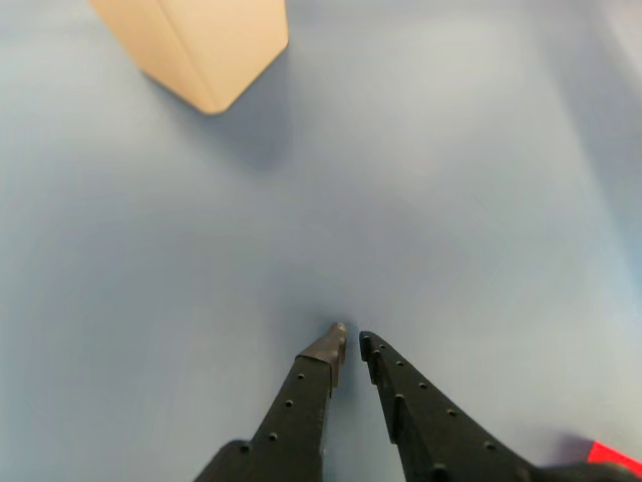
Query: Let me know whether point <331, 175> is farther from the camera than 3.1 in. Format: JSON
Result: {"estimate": true}
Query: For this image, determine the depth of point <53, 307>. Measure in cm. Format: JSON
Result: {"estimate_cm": 13.3}
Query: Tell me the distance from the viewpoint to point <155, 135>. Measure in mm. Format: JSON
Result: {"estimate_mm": 149}
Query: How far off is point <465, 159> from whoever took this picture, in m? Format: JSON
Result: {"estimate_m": 0.143}
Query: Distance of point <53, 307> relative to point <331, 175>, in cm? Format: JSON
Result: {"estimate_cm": 17.0}
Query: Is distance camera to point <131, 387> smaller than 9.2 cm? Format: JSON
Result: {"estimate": false}
